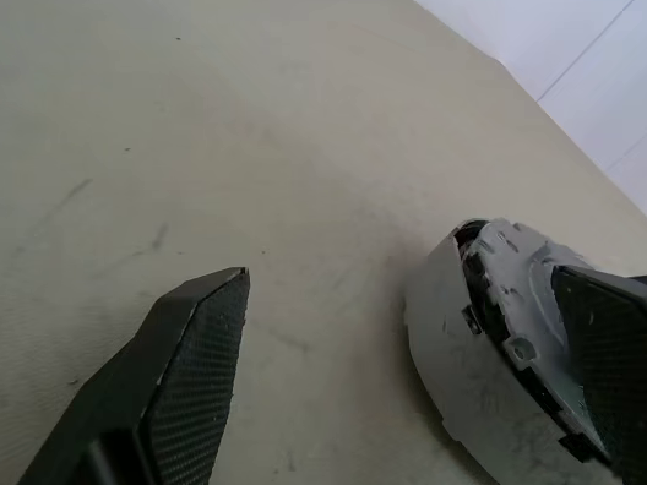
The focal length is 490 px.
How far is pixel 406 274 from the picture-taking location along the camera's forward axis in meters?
0.179

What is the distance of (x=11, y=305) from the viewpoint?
0.307 ft

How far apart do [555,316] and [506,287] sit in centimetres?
1.5

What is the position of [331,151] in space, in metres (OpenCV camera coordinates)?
(0.004, -0.040, 0.210)

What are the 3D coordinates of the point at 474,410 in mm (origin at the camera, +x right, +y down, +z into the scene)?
(37, 42, 116)

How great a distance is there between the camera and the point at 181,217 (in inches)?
5.27

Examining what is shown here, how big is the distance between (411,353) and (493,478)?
0.041 metres

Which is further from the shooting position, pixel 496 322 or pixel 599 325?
pixel 496 322

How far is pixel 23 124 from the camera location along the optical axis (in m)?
0.125

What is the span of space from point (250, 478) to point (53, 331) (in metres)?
0.048

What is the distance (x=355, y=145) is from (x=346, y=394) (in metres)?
0.137

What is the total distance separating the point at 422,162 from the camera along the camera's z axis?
26.3cm

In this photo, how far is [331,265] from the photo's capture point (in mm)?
157

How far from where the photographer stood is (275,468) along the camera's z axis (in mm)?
100

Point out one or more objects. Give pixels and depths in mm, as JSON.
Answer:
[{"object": "lid", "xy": [471, 370], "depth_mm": 116}]

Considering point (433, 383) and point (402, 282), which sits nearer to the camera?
point (433, 383)

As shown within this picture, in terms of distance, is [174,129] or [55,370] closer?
[55,370]

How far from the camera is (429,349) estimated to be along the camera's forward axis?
5.11 inches
